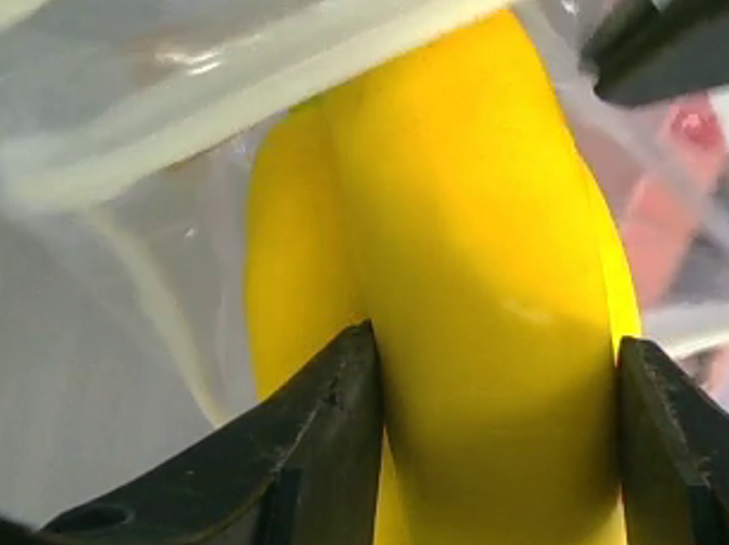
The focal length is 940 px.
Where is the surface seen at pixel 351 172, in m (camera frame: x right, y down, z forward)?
(-0.002, -0.015, 0.143)

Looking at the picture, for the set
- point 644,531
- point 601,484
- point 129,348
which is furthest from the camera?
point 129,348

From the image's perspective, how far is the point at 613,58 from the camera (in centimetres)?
18.7

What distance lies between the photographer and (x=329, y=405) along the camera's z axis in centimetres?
10.8

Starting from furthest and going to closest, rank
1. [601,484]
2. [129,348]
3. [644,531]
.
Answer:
[129,348] > [601,484] > [644,531]

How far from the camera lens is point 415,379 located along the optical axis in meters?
0.14

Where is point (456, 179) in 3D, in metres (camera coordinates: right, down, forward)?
(0.013, -0.013, 0.135)

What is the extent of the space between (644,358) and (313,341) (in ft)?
0.19

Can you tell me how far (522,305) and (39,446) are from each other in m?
0.35

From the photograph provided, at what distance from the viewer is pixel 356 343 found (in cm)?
13.4

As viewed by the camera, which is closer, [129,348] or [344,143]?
[344,143]

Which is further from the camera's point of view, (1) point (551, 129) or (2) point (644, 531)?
(1) point (551, 129)

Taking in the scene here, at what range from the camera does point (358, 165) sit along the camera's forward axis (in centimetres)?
14.2

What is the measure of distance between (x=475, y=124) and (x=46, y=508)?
0.37 metres

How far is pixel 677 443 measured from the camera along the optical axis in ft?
0.30

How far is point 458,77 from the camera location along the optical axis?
0.14 metres

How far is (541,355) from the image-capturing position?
129 mm

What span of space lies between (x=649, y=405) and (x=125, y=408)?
376 millimetres

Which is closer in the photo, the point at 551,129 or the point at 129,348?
the point at 551,129

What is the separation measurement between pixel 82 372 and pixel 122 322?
0.088ft

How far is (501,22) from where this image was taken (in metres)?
0.15

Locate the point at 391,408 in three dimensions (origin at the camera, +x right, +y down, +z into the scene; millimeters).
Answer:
(4, 20, 139)

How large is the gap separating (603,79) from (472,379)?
87 millimetres
